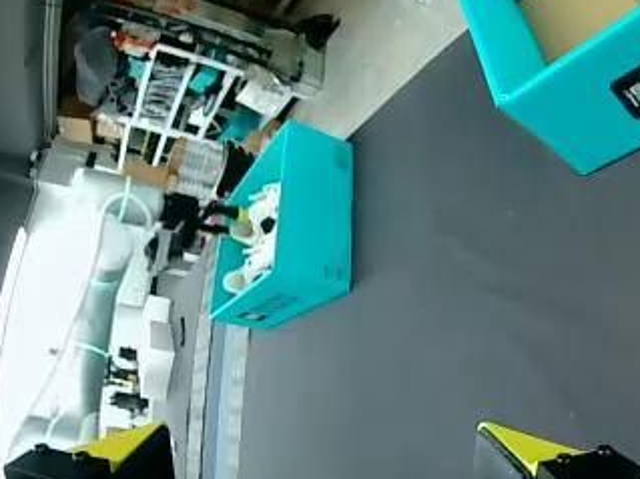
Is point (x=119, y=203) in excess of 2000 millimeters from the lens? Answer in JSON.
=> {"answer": false}
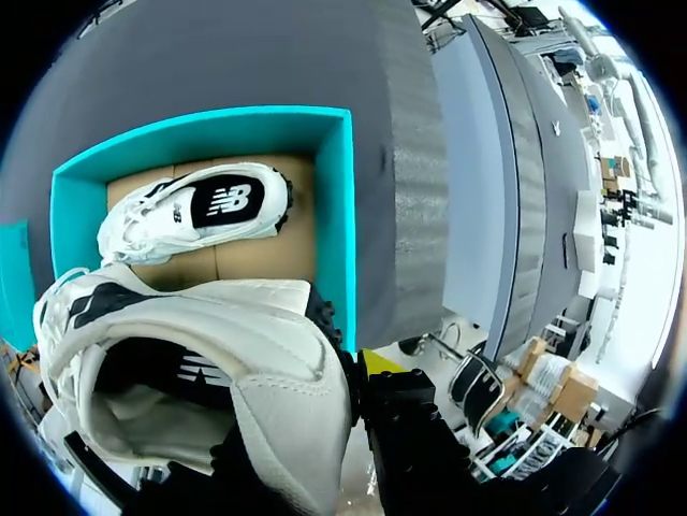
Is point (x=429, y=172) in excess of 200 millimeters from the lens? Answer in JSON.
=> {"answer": true}
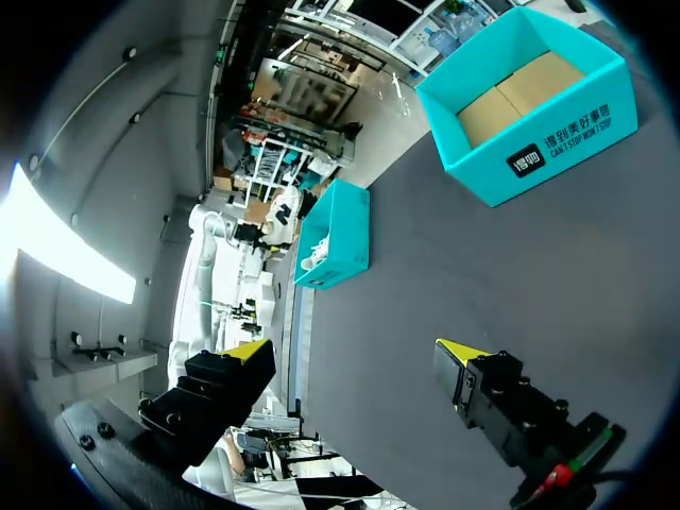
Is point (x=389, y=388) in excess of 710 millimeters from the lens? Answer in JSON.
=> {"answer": false}
